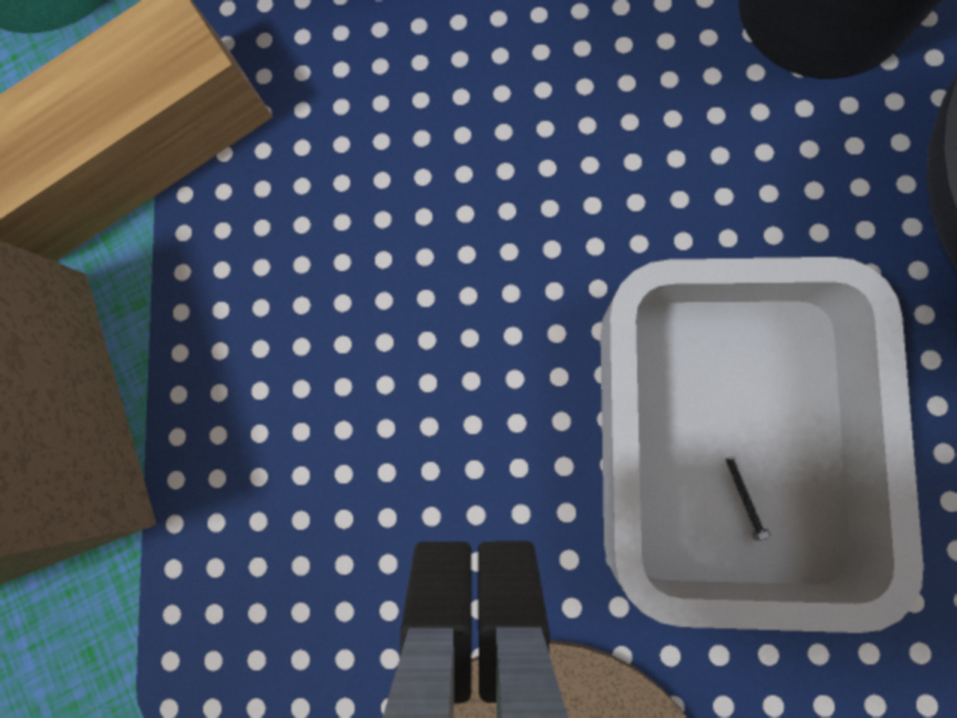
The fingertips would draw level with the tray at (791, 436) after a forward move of 8.5 cm.
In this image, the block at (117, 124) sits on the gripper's left.
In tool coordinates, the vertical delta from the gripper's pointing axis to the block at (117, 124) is 8.6 cm up.
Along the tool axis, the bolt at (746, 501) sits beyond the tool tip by 7.6 cm.
